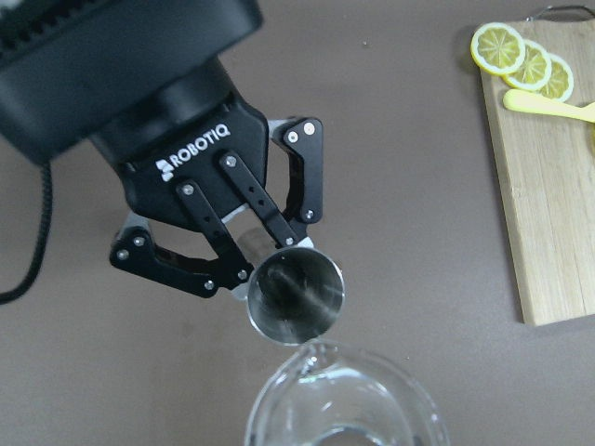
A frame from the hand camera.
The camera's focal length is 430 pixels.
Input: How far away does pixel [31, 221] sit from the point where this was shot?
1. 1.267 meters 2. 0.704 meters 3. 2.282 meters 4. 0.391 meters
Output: 4. 0.391 meters
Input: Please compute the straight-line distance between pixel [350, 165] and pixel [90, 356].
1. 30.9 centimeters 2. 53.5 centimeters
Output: 1. 30.9 centimeters
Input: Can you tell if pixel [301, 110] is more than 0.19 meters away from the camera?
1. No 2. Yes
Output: 2. Yes
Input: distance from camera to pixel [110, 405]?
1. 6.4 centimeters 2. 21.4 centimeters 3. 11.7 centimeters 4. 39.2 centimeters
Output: 4. 39.2 centimeters
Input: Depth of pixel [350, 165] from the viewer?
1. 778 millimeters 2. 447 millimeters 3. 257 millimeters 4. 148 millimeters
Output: 2. 447 millimeters
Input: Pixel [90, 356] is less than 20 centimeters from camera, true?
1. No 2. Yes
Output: 1. No
